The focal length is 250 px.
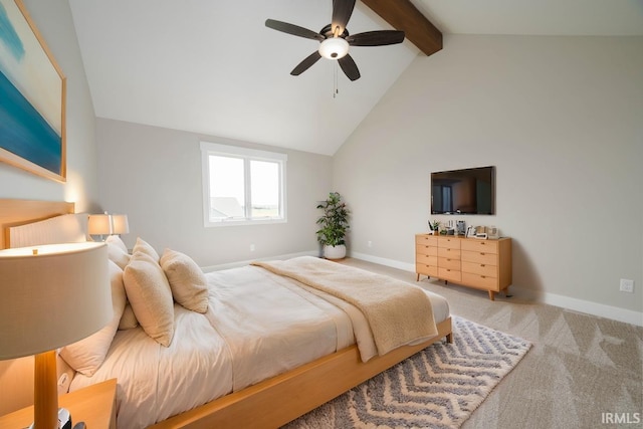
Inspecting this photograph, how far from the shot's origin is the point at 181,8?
2602mm

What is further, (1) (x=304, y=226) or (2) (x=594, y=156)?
(1) (x=304, y=226)

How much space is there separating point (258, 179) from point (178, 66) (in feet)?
7.17

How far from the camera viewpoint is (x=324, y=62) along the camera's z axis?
3686 millimetres

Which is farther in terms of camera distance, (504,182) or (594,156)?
(504,182)

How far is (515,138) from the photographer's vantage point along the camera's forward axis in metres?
3.09

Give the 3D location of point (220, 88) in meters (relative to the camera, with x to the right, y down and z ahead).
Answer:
(-1.42, -1.77, 3.54)

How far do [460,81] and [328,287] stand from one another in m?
3.52

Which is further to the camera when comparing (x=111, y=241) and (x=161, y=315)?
(x=111, y=241)

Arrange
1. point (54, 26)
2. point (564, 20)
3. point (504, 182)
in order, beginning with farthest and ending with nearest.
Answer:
point (504, 182)
point (564, 20)
point (54, 26)

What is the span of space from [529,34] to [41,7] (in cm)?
440

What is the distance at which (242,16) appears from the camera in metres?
2.85

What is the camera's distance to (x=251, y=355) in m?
1.22

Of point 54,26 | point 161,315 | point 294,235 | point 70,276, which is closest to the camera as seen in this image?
point 70,276

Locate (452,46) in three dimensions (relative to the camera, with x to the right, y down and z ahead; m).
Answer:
(1.88, -2.41, 3.61)

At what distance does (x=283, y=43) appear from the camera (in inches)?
127

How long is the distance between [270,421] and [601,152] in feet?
12.2

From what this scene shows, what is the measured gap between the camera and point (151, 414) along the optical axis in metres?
1.00

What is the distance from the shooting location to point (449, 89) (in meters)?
3.70

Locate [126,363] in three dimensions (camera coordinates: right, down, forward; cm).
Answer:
(-82, 63, 106)

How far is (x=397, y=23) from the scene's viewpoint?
317 centimetres

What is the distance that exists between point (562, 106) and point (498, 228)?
1.49 meters

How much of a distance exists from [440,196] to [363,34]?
2497 millimetres
